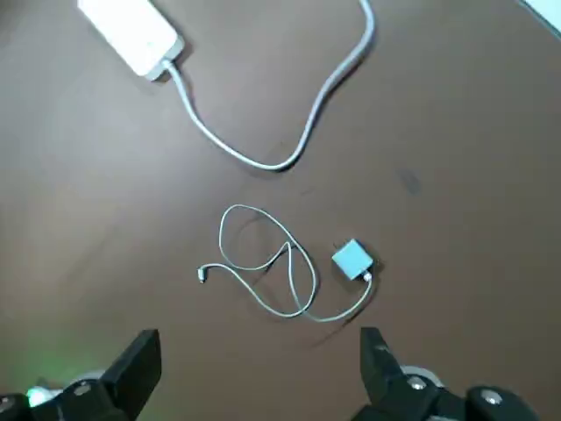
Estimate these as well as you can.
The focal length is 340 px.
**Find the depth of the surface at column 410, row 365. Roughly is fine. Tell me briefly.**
Estimated at 495 mm.

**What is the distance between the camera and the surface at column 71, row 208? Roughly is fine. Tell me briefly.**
609 mm.

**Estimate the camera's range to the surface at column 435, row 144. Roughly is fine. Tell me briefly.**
477 mm from the camera.

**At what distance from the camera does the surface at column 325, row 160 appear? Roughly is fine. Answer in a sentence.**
The depth is 511 mm.

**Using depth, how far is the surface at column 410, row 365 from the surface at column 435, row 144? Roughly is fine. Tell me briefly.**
Around 323 mm, point to point.

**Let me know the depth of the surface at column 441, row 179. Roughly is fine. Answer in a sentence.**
It's about 478 mm away.

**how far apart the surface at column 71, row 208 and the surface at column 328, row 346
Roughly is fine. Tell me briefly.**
Somewhere around 507 mm.

